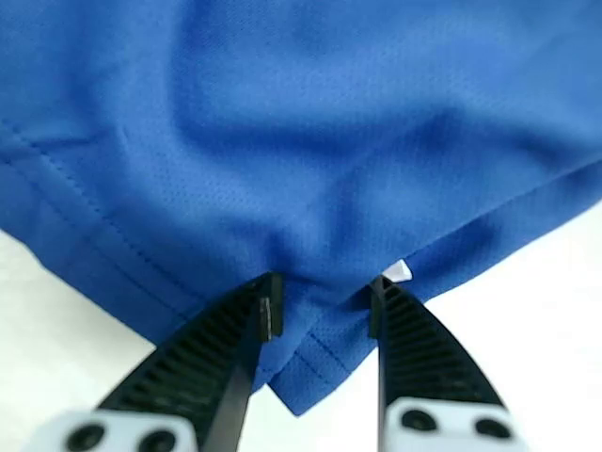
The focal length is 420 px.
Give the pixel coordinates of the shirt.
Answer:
(310, 141)

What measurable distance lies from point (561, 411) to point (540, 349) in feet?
0.13

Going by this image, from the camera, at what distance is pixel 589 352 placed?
177 millimetres

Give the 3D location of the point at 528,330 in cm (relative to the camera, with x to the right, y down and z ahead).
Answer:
(9.2, 4.2, 17.2)

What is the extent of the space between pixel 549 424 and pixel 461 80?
16.6 cm

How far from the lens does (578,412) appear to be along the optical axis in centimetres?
19.2

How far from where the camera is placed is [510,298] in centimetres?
16.6

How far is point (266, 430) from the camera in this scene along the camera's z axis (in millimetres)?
179

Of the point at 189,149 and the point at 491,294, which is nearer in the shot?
the point at 189,149

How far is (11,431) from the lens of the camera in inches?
6.13

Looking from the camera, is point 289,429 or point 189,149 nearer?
point 189,149

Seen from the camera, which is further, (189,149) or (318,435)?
(318,435)

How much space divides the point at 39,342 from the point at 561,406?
0.21 m

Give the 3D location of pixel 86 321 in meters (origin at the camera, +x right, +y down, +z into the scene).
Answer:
(-0.071, 0.032, 0.142)

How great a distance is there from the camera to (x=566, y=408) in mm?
190

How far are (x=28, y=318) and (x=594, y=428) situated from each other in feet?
0.79

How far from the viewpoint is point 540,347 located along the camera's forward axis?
6.92 inches

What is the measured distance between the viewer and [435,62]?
4.63 inches
